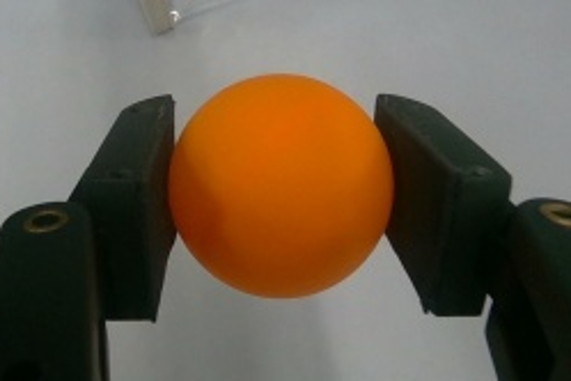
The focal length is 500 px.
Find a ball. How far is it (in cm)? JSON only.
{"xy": [280, 203], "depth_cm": 8.5}
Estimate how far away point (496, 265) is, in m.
0.077
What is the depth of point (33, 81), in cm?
23.6
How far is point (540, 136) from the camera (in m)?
0.198
